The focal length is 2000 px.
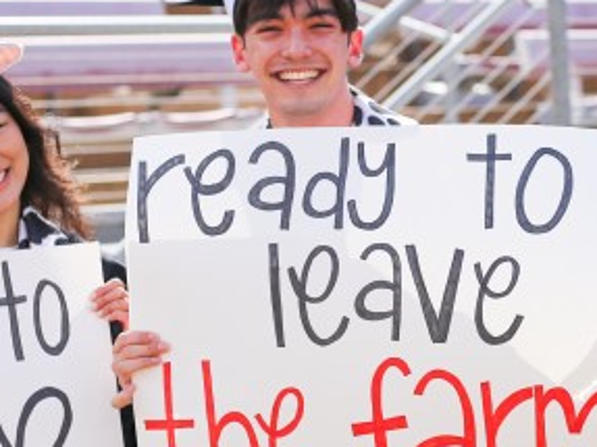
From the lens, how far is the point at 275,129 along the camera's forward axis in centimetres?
329

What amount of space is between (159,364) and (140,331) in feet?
0.20

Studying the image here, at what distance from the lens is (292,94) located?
3322 mm

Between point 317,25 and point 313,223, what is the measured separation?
332 millimetres

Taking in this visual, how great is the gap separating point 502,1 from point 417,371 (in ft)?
10.9

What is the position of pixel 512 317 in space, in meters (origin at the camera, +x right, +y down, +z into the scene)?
(0.34, 0.15, 3.20)

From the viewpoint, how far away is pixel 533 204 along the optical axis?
128 inches

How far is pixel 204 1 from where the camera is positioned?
3.52 meters

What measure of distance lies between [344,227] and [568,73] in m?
3.04

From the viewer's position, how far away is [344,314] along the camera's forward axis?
3218 mm

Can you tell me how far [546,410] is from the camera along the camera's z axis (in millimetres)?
3184

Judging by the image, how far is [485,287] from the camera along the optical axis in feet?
10.5

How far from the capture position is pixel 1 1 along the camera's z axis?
9248 mm

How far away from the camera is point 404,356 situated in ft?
10.5

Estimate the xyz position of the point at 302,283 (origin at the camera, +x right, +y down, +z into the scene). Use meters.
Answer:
(0.01, 0.10, 3.23)

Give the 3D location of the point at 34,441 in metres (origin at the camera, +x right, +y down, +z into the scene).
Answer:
(-0.44, 0.36, 3.33)

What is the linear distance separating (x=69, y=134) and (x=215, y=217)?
14.1 ft
